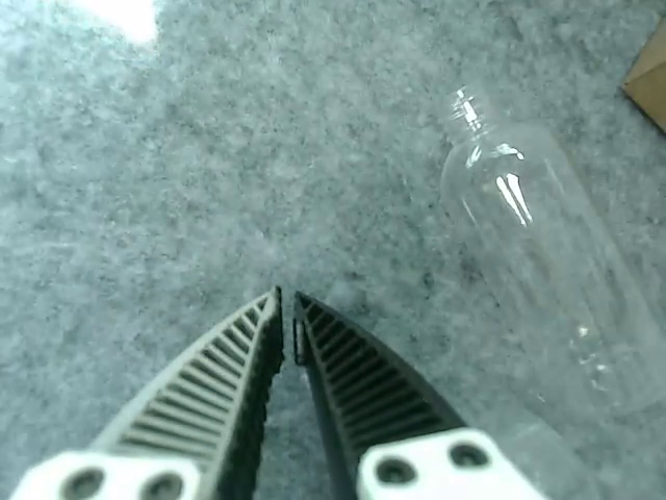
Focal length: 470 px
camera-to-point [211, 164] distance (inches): 5.7
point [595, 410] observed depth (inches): 6.4
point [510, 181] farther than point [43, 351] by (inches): 1.5
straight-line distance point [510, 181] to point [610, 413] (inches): 3.4
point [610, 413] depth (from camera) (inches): 6.4
